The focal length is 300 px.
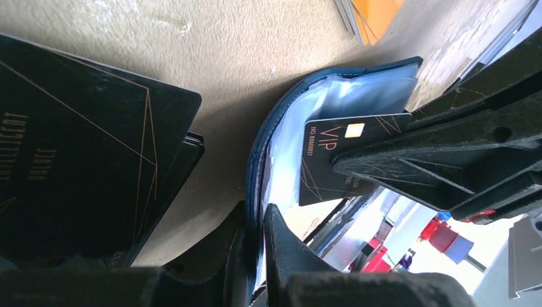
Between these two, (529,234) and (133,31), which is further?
(529,234)

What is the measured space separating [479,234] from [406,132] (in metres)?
3.13

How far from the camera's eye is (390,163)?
0.17 metres

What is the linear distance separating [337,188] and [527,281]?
0.73 meters

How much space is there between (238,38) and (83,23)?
45 mm

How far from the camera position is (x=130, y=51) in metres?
0.07

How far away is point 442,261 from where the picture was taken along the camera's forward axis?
103.79 inches

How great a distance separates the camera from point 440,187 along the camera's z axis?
0.593ft

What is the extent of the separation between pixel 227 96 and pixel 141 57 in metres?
0.04

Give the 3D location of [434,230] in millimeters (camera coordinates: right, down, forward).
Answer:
(1478, 693, 2653)

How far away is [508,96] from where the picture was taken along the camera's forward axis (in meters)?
0.14

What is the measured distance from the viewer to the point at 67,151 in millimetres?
64

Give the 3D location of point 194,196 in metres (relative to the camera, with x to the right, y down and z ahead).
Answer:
(-0.033, 0.019, 0.127)

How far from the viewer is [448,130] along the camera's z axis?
14.9 centimetres

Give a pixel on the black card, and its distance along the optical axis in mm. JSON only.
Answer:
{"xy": [329, 145], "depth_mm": 164}

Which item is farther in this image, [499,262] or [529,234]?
[499,262]

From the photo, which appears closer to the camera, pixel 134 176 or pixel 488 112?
pixel 134 176

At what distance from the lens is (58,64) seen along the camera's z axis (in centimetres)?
5.3
